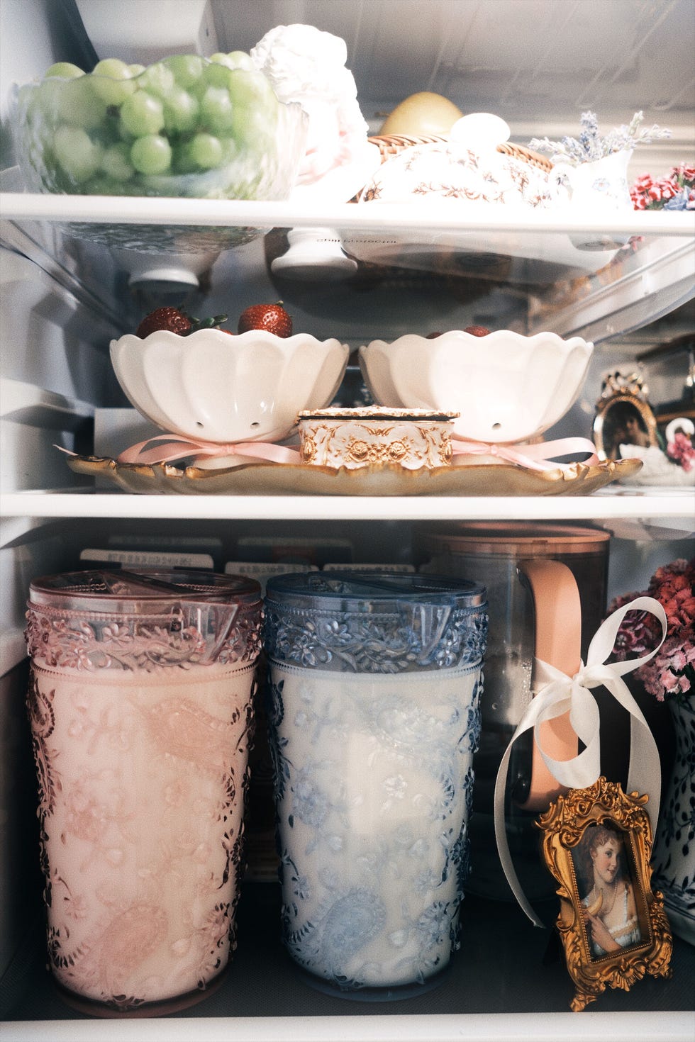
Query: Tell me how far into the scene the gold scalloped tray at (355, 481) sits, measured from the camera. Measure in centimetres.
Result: 60.7
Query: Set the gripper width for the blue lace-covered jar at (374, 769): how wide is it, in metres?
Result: 0.112
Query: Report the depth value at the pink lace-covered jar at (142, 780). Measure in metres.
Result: 0.604
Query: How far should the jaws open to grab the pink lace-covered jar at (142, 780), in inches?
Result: 4.5
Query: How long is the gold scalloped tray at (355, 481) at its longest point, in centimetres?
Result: 32.1
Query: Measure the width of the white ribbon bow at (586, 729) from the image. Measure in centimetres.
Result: 8.2
